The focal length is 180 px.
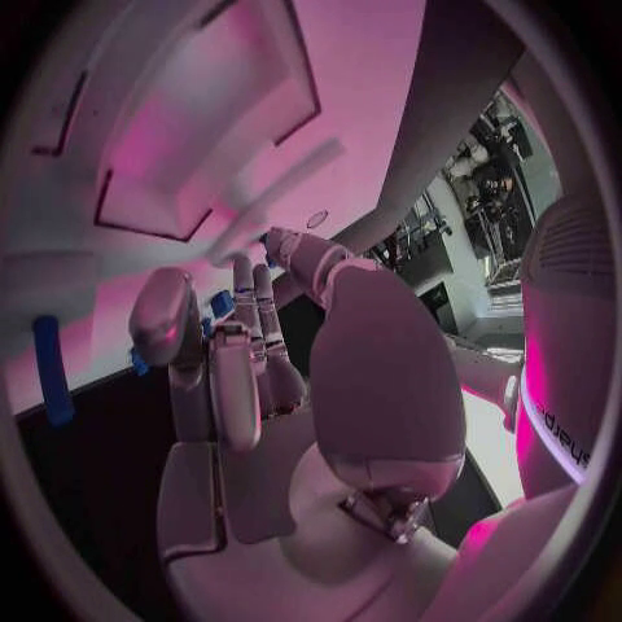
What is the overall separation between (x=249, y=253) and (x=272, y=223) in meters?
0.033

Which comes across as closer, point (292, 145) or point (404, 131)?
point (292, 145)

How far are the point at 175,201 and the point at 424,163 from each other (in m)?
0.263

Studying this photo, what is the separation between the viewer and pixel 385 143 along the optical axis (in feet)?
0.325

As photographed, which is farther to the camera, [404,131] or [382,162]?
[382,162]

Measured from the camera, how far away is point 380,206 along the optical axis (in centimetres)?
24.5

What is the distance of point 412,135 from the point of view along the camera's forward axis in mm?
105

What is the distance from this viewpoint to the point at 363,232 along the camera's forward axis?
33.9 cm

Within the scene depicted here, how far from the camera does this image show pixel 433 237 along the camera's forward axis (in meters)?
1.182

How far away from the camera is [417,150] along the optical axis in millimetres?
132

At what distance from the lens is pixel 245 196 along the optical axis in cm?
8.5

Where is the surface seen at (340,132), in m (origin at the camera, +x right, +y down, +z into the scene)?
(0.019, -0.079, 0.076)

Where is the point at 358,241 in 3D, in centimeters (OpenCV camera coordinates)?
(12.2, -12.8, 38.5)

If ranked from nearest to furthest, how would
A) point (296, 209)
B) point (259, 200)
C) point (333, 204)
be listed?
point (259, 200) < point (296, 209) < point (333, 204)

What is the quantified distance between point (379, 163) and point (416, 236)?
4.939ft

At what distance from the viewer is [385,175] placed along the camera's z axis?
0.487 ft

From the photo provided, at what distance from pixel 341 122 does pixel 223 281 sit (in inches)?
5.65

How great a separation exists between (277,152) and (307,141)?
0.67 inches

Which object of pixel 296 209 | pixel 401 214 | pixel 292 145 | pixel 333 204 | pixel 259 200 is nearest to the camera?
pixel 292 145

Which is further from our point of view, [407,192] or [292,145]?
[407,192]

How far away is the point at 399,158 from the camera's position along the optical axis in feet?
0.441

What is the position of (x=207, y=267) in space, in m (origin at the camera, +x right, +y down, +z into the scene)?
(-0.077, -0.027, 0.122)
